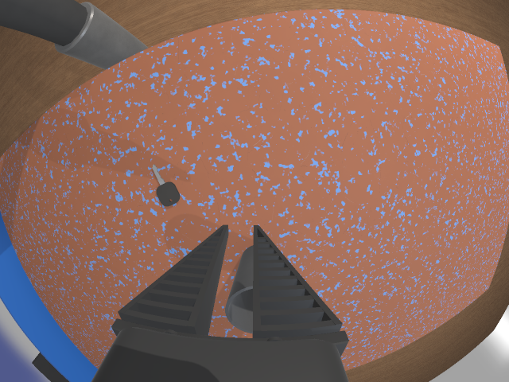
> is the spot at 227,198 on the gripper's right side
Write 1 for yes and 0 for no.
0
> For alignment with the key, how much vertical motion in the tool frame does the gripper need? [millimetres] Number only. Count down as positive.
-12
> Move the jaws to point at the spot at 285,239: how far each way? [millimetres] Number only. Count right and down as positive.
49, 52
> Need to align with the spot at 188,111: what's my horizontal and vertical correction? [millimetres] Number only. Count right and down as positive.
-64, -105
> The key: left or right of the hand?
left
